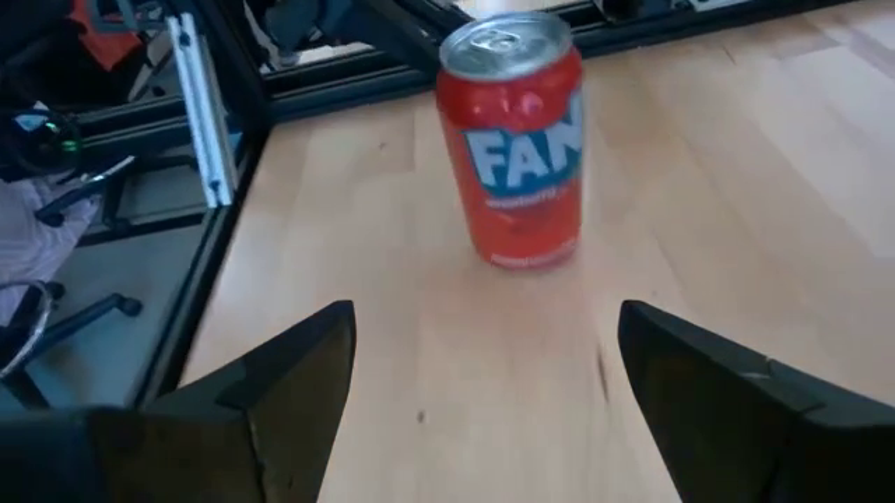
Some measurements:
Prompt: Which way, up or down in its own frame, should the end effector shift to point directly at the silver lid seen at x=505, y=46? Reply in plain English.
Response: To aim directly at the silver lid seen at x=505, y=46, the end effector must shift, in its own frame, up.

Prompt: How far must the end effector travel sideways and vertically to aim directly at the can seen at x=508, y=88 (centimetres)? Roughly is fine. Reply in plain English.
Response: Getting the TCP in line with the can seen at x=508, y=88 takes 1 centimetre right and 5 centimetres up.

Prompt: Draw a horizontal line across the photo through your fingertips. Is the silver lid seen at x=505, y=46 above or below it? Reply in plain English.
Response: The silver lid seen at x=505, y=46 appears above the fingertips in the photo.

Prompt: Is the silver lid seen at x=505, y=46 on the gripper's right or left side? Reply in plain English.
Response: Relative to the gripper, the silver lid seen at x=505, y=46 is on the right.

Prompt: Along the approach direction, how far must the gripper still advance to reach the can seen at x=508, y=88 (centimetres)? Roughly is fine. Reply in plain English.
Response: The approach depth from the fingertips to the can seen at x=508, y=88 is about 10 centimetres.

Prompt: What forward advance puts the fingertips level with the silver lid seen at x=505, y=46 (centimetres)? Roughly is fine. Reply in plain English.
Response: The approach depth from the fingertips to the silver lid seen at x=505, y=46 is about 11 centimetres.

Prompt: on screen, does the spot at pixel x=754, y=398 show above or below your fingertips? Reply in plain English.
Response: In the 2D image, the spot at pixel x=754, y=398 is below the fingertips.

